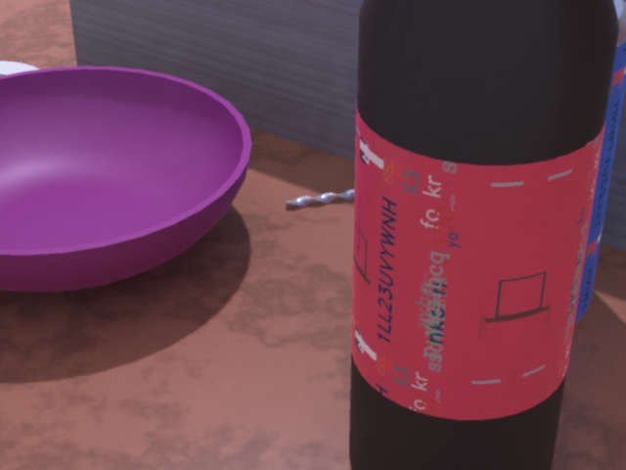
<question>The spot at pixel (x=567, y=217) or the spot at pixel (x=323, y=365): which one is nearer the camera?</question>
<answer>the spot at pixel (x=567, y=217)</answer>
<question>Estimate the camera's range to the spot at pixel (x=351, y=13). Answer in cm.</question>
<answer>roughly 45.9cm</answer>
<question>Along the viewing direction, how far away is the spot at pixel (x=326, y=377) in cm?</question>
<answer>roughly 37.4cm</answer>
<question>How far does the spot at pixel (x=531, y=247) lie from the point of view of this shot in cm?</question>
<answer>roughly 27.2cm</answer>
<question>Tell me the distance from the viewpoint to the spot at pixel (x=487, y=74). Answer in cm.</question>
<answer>roughly 24.6cm</answer>
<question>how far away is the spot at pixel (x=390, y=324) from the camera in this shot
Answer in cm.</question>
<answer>roughly 29.2cm</answer>
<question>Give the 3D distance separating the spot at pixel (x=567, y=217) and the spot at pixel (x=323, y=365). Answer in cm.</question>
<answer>roughly 12.9cm</answer>
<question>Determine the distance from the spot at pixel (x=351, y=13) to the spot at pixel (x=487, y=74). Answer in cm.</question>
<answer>roughly 22.0cm</answer>
